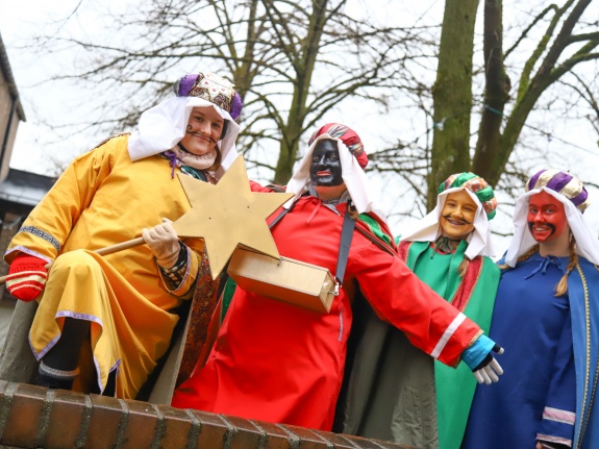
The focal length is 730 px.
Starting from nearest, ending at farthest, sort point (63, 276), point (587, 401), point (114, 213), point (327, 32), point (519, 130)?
point (63, 276) → point (114, 213) → point (587, 401) → point (519, 130) → point (327, 32)

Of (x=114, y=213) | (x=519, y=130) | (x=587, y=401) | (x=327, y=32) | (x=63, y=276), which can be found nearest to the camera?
(x=63, y=276)

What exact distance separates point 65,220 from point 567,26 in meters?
5.65

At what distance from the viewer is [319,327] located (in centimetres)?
309

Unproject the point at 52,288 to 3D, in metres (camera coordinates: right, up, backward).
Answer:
(-0.87, -0.22, -2.59)

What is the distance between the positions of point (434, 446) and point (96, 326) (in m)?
1.49

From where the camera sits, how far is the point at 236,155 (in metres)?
3.49

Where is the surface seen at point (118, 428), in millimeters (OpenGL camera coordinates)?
(-524, -591, -2122)

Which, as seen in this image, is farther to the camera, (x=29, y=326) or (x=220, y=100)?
(x=220, y=100)

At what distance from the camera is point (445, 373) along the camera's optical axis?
3.85 meters

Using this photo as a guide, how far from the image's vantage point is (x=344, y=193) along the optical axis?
3351 mm

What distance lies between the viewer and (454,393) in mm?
3788

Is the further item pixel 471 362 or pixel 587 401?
pixel 587 401

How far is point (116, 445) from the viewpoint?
212 centimetres

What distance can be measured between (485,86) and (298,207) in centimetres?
446

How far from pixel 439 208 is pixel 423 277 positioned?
443mm

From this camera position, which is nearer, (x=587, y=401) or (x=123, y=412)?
(x=123, y=412)

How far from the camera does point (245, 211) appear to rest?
115 inches

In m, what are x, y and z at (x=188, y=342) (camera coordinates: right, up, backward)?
(-0.49, -0.52, -3.21)

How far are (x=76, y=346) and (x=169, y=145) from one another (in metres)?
1.01

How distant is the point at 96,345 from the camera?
2.61m

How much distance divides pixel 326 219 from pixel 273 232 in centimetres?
25

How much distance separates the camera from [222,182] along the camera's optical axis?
9.74ft
